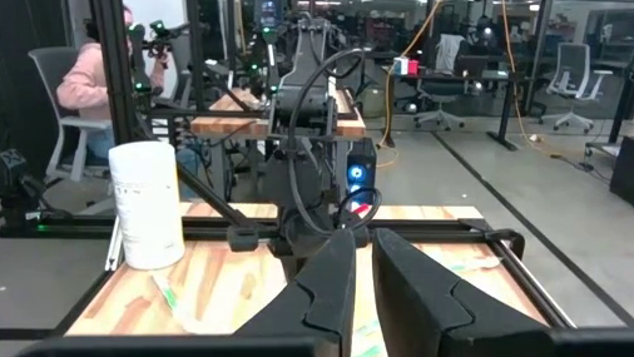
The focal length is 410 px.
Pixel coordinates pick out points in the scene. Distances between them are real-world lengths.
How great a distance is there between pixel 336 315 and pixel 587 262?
8.555ft

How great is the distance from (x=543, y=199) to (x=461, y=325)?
10.890 feet

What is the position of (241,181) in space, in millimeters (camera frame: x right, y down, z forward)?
(-537, 18, 2935)

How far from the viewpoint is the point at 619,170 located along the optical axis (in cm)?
302.9

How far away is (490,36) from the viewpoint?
4.270m

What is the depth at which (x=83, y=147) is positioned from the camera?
2.201 meters

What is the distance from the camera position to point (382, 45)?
14.164 feet

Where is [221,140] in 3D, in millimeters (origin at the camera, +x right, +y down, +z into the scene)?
(-430, -169, 1859)

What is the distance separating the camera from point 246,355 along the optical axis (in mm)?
36

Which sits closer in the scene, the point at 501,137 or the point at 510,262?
the point at 510,262

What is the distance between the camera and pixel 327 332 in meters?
0.059

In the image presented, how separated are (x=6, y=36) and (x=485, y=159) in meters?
3.999

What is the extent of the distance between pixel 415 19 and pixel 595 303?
10.739 feet

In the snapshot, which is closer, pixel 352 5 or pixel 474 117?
pixel 352 5

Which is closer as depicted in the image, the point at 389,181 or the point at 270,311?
the point at 270,311

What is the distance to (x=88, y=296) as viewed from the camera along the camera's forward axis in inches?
26.26

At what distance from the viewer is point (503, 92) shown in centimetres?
453.4
